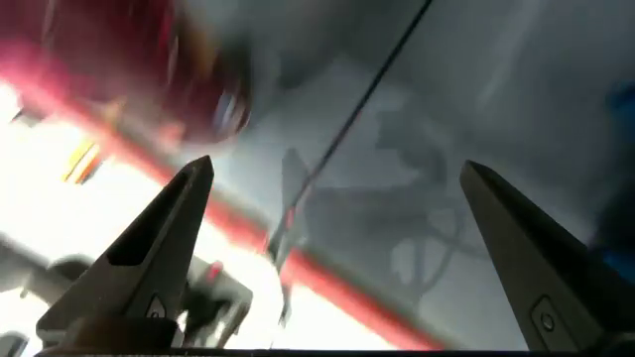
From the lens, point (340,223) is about 212 mm away.
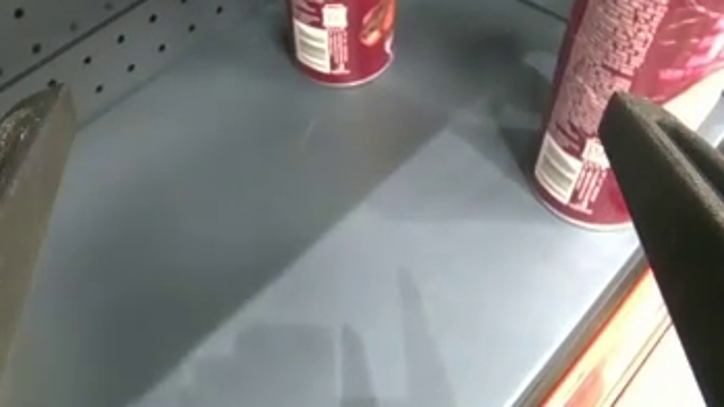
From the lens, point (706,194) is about 104 mm away.
